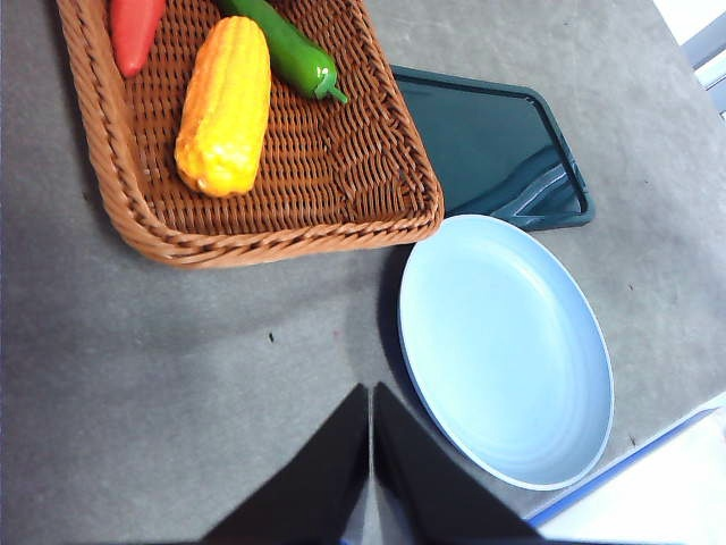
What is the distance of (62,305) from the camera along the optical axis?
0.255m

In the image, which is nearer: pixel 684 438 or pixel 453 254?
pixel 453 254

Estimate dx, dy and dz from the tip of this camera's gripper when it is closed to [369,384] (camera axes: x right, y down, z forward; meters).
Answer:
(-0.003, 0.041, 0.202)

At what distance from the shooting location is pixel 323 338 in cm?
32.2

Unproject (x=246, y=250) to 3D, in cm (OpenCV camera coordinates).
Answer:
(-5.9, -1.1, 24.5)

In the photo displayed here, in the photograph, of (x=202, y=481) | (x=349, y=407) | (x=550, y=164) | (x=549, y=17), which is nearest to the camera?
(x=349, y=407)

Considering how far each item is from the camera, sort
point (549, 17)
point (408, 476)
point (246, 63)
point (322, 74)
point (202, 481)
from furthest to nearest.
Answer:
point (549, 17) > point (322, 74) > point (246, 63) > point (202, 481) > point (408, 476)

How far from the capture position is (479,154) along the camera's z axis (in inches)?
18.94

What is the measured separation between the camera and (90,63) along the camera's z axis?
0.243 metres

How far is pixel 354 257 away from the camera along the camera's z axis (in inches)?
14.16

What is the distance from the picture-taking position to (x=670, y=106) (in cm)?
79.8

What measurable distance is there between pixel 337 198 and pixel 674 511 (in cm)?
37.2

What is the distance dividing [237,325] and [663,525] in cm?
36.9

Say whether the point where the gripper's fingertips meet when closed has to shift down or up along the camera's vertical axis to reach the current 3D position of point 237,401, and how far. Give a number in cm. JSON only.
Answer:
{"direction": "down", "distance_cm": 4.0}

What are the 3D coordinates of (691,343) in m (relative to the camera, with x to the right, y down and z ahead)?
(0.338, 0.074, 0.548)

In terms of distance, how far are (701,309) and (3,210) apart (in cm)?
65.3

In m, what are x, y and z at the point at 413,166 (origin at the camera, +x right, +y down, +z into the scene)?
(0.027, -0.070, 0.339)

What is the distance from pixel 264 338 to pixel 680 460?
0.385 meters

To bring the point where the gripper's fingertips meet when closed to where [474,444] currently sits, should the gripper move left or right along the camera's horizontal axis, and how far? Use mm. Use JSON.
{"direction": "right", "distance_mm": 68}

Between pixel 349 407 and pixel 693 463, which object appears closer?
pixel 349 407

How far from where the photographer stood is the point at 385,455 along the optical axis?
9.6cm

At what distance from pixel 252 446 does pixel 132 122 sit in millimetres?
193

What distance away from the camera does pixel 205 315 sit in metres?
0.289

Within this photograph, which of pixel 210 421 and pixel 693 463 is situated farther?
pixel 693 463

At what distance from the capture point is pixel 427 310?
372mm

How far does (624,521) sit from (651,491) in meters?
0.048

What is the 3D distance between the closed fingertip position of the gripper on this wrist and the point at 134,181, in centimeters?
16.4
